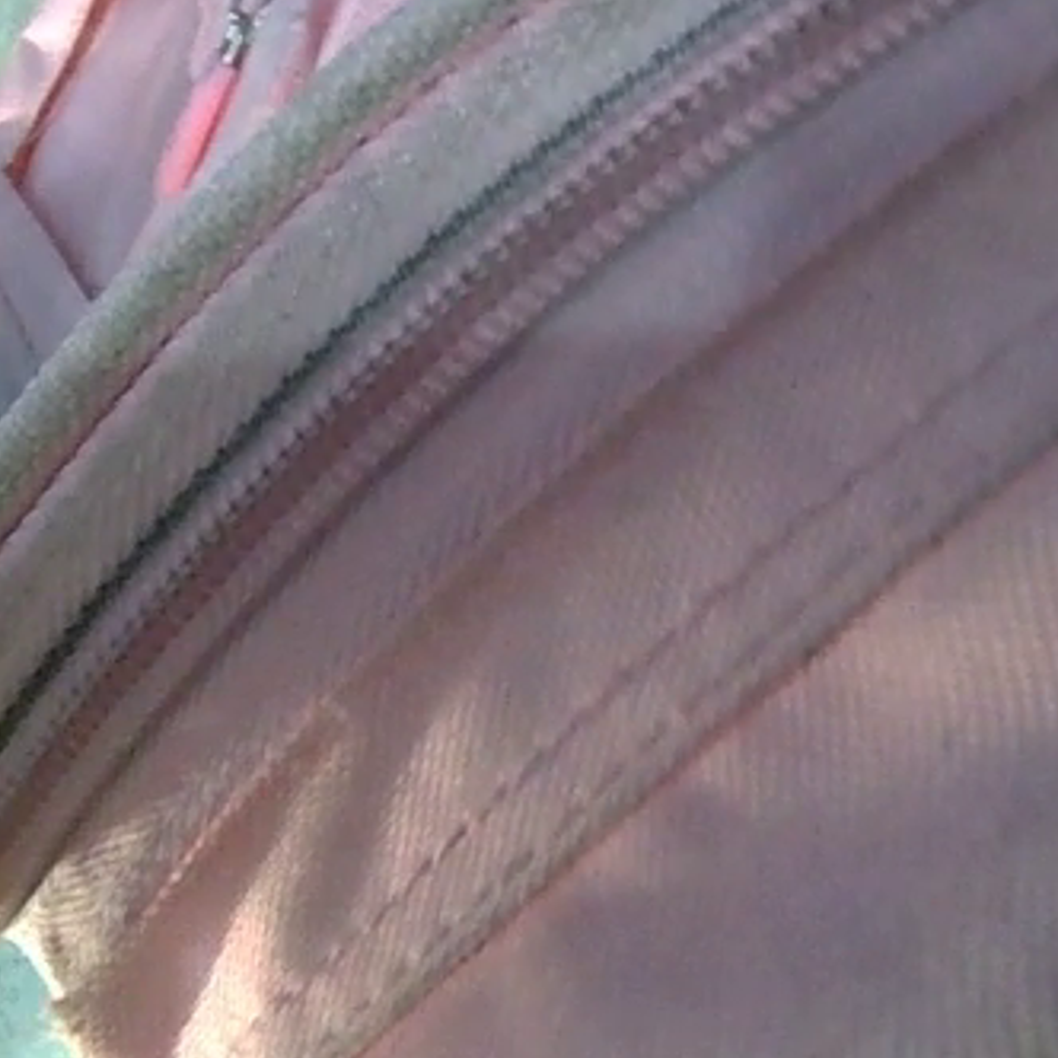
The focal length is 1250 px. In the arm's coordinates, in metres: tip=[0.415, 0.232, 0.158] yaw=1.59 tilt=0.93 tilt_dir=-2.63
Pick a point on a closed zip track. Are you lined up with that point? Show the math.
Closed zip track: pixel (479, 326)
Going straight down, the gripper lands at: (520, 839)
Gap right in the image ≈ 0.013 m (measured in the arm's xy plane; from this camera angle, the point appears left of the landing spot)
Gap up in the image ≈ 0.032 m
Image right, in the arm's axes = (cos(yaw), sin(yaw)) = (cos(1.59), sin(1.59)) = (-0.019, 1.000)
Image up, in the arm's axes = (-sin(yaw), cos(yaw)) = (-1.000, -0.019)
Move = gap right × image right + gap up × image up = 0.013 × (-0.019, 1.000) + 0.032 × (-1.000, -0.019) = (-0.032, 0.012) m
New position = tip + move = (0.415, 0.232) + (-0.032, 0.012) = (0.383, 0.244) m
Length of the move = √((-0.032)² + 0.012²) = 0.034 m
Lined up (within 0.02 m)? 0.034 ≥ 0.02, so no
